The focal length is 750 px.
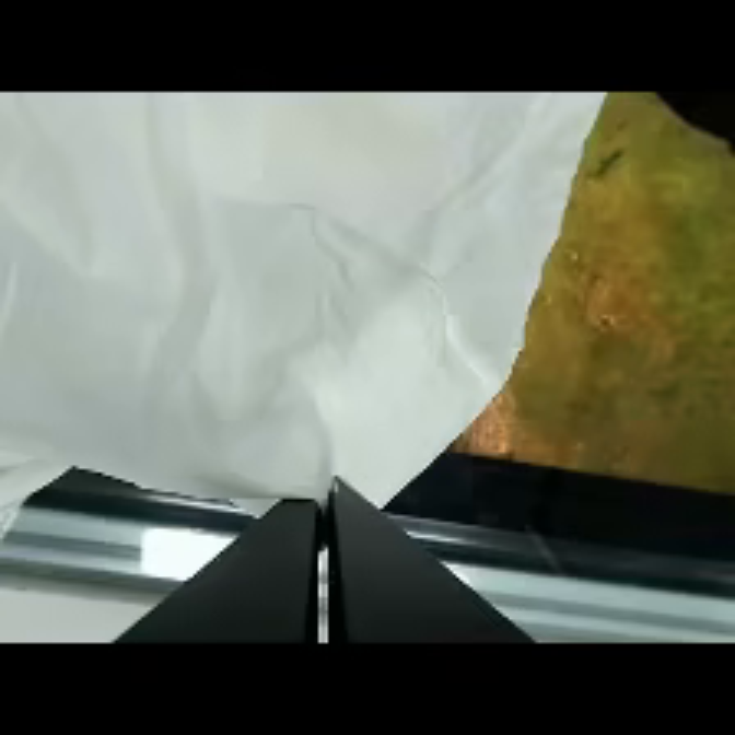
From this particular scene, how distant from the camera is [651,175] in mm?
355

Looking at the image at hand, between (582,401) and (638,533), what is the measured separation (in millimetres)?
87

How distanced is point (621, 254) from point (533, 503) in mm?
137

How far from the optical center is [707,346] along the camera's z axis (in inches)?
15.18

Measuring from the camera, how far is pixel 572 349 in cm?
38.2

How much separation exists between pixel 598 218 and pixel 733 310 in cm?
8.8

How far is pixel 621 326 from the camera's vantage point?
38.0 centimetres

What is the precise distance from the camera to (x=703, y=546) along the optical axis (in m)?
0.42

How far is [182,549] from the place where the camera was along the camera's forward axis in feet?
1.31

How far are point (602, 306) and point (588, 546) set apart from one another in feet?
0.44

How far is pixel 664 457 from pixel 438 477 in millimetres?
122

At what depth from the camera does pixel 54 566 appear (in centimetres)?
40.1

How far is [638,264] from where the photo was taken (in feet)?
1.21

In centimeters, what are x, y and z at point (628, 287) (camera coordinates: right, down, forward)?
(15.3, -6.0, 37.3)

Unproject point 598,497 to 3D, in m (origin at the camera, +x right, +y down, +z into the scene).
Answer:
(0.152, 0.049, 0.410)

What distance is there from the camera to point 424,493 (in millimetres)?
406

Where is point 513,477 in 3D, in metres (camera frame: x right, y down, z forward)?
(0.105, 0.038, 0.404)

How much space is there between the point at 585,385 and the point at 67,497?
0.27m
